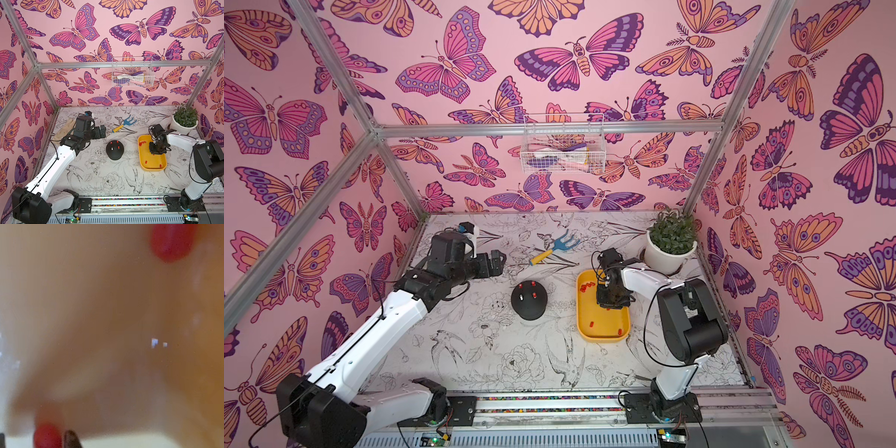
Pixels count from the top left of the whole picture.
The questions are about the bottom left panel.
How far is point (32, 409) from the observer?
0.329 feet

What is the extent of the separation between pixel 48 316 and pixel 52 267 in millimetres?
14

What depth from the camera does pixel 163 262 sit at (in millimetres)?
81

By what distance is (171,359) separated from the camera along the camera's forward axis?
95 millimetres

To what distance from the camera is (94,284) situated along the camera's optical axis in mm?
82

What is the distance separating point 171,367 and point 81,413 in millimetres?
32

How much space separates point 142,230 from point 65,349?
39mm

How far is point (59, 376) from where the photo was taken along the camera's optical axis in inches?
3.75

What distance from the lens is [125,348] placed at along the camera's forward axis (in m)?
0.093

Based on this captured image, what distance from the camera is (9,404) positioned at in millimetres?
98

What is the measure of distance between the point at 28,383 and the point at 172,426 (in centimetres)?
4.7

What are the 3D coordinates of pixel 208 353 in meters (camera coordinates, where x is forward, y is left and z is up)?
(0.089, -0.024, -0.003)

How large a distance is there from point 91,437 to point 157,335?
42 mm

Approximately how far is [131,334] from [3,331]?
0.038 m

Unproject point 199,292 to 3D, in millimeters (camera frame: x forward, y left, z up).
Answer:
(83, -21, 11)

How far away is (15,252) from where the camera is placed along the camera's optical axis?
74 millimetres

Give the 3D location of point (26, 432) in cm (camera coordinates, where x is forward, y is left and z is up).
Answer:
(10.5, 3.0, -3.1)

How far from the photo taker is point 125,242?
0.253ft

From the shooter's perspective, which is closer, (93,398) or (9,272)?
(9,272)

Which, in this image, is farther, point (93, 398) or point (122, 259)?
point (93, 398)
